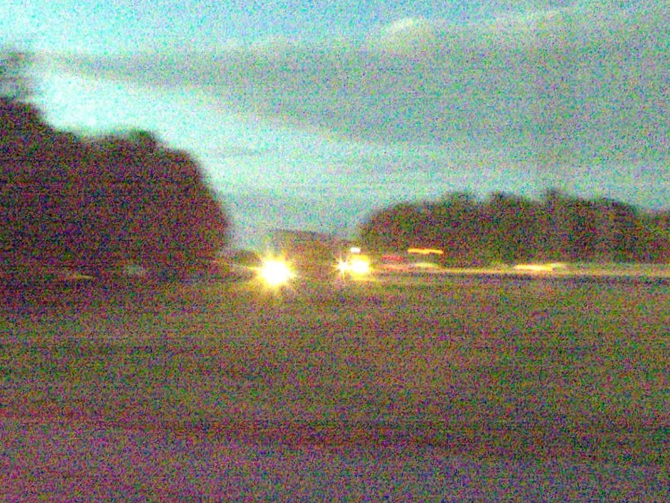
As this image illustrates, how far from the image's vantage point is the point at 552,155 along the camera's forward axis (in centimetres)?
3013

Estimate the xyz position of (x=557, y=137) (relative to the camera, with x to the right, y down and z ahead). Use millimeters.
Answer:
(7302, -3648, 30112)

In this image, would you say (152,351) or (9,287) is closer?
(152,351)

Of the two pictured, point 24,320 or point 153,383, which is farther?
point 24,320

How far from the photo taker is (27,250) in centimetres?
2261

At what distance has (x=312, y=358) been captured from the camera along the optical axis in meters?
12.4

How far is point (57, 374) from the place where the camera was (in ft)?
37.0

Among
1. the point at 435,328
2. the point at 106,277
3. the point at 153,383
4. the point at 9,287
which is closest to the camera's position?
the point at 153,383

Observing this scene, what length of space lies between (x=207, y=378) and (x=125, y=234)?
825 inches

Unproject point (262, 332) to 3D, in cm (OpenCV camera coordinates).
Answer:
(-132, 141, 1586)

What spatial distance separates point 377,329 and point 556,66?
17292mm

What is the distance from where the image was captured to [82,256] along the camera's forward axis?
24878 mm

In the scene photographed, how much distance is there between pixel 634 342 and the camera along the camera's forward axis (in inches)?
526

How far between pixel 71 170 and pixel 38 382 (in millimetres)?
13868

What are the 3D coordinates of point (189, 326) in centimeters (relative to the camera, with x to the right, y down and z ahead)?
(-289, 143, 1739)

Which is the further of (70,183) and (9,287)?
(70,183)

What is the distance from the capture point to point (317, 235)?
2843 centimetres

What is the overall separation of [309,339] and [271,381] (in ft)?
13.5

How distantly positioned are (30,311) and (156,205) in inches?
604

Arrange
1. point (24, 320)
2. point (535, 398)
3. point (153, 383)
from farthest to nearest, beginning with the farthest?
point (24, 320) > point (153, 383) > point (535, 398)

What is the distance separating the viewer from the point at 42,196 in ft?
73.2

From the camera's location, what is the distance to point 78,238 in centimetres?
2580

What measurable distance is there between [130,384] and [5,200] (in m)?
12.2
